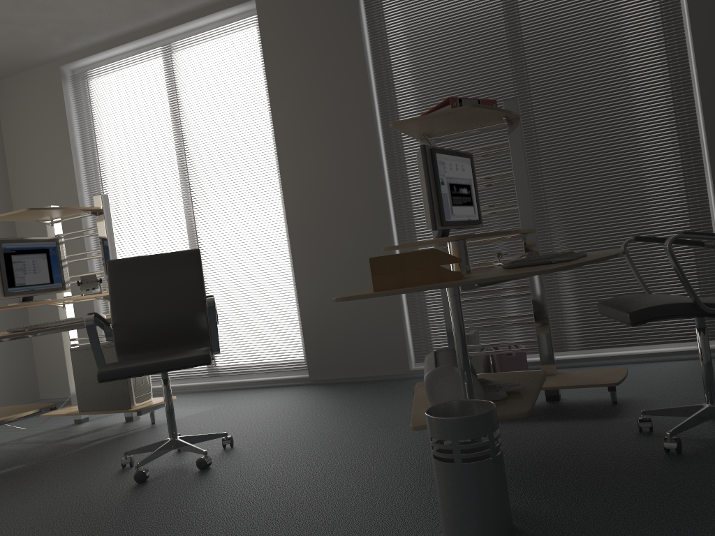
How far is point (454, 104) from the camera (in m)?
3.030
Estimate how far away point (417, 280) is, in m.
2.163
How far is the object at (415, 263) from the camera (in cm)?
219.3
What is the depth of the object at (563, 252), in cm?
302.5
